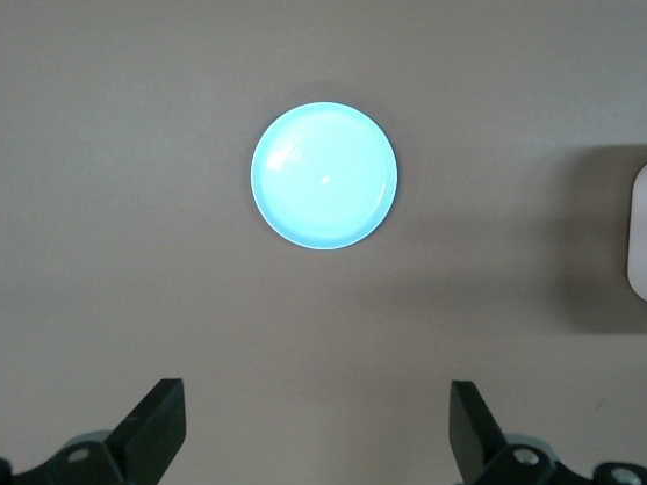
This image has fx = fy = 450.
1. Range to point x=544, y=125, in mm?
569 mm.
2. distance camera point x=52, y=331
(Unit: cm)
63.2 cm.
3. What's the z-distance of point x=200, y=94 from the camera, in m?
0.581 m.
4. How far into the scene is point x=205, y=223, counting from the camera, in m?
0.603 m.
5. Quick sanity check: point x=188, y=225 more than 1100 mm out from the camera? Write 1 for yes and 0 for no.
0
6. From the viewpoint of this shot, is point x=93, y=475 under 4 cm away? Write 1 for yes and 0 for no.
0
